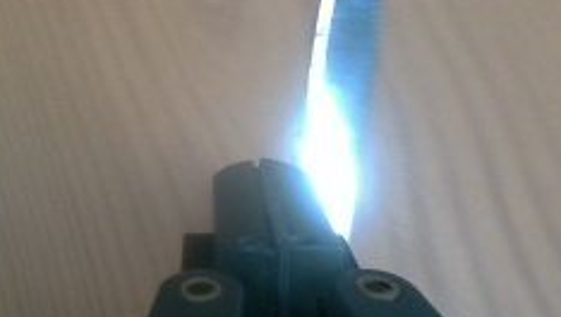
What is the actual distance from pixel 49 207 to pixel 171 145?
36 mm

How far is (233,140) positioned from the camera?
13.7 centimetres

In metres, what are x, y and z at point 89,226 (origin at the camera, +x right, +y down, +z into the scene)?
(-0.049, 0.018, 0.128)

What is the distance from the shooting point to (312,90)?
0.142m

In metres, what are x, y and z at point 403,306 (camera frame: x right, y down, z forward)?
(0.016, 0.019, 0.069)

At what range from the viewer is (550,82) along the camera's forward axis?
0.488 feet

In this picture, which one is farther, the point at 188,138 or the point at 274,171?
the point at 188,138

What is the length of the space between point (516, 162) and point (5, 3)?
145 millimetres

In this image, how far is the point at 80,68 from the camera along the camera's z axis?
138 millimetres

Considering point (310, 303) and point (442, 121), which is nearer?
point (310, 303)

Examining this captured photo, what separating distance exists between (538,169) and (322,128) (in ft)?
0.183

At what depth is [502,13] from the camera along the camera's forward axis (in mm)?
152

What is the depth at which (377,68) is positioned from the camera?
0.145m

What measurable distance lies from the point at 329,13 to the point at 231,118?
41mm

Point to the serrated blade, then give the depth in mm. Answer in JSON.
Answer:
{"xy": [339, 92], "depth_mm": 143}

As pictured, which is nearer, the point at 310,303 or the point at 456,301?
the point at 310,303

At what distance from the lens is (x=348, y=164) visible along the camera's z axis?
0.455ft

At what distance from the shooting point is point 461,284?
135 millimetres
